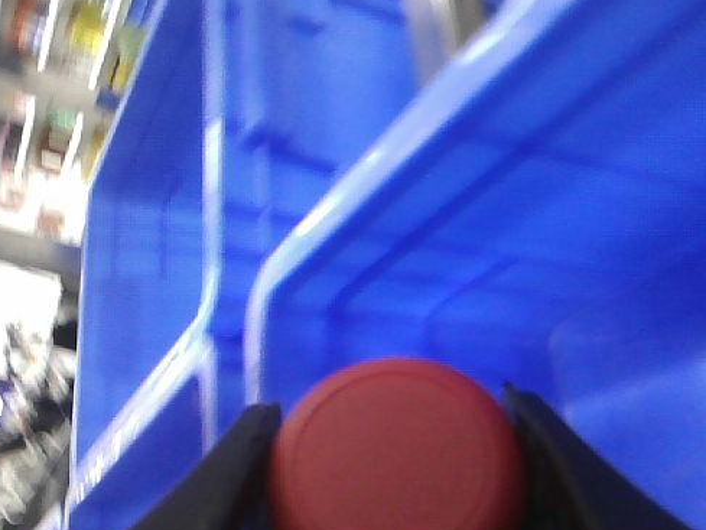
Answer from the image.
Can you tell how far the point at <288, 218> is from the camera?
a: 16 inches
b: 23 inches
a
How far away does the point at <589, 16> sit from the point where this was shot?
a: 3 inches
b: 6 inches
c: 23 inches
d: 12 inches
b
Find the distance between the point at <644, 305> and the point at <221, 459>.
a: 6 inches
b: 10 inches
c: 18 inches
d: 30 inches
b
Given the point at <644, 305> and the point at <471, 501>, return the one closer to the camera.
a: the point at <644, 305>
b: the point at <471, 501>
b
